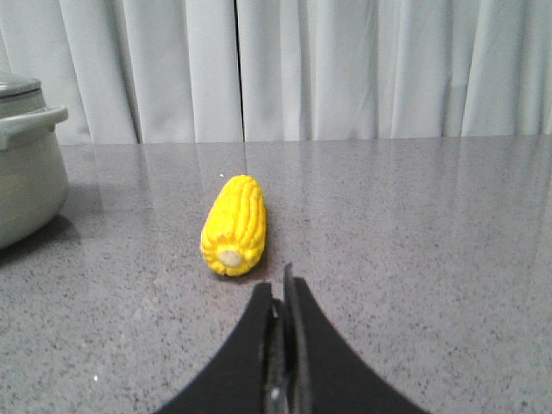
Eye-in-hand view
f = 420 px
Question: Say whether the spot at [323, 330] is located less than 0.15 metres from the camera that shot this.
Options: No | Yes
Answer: Yes

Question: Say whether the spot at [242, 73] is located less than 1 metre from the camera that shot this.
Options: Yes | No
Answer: Yes

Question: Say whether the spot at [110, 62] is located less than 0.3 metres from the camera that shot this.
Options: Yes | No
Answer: No

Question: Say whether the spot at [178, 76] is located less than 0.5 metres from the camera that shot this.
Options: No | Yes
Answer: No

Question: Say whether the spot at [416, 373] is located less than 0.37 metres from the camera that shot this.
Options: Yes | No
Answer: Yes

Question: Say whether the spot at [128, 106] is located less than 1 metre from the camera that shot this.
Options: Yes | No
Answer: Yes

